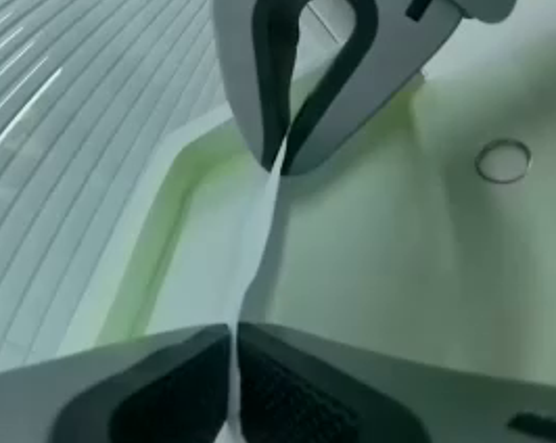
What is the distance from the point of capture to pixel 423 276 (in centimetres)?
14.4

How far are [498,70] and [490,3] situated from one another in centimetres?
10.5

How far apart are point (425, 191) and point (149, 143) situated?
0.266m

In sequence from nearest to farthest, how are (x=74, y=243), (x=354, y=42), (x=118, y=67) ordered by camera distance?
(x=354, y=42)
(x=74, y=243)
(x=118, y=67)

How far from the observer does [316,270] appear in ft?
0.564

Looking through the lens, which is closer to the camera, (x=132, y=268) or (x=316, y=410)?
(x=316, y=410)

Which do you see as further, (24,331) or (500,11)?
(24,331)

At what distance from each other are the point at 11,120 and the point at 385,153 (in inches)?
11.35

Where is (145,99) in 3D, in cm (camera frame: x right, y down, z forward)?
(-14.5, -13.4, 30.9)

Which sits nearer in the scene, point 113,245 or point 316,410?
point 316,410

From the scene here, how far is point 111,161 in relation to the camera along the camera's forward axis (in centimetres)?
27.1

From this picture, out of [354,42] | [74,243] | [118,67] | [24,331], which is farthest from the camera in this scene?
[118,67]

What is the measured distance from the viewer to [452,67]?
0.191m

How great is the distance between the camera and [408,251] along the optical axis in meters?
0.154

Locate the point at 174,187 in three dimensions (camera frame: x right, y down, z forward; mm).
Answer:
(-83, -27, 244)

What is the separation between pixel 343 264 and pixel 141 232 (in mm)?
139

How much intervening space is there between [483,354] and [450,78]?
0.166 meters

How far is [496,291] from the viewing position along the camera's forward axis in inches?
4.87

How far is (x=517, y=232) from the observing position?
5.08 inches

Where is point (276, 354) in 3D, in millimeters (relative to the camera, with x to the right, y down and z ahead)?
(0, 38, 90)

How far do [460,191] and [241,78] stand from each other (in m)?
0.121

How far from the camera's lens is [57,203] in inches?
8.85

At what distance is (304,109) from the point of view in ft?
0.436
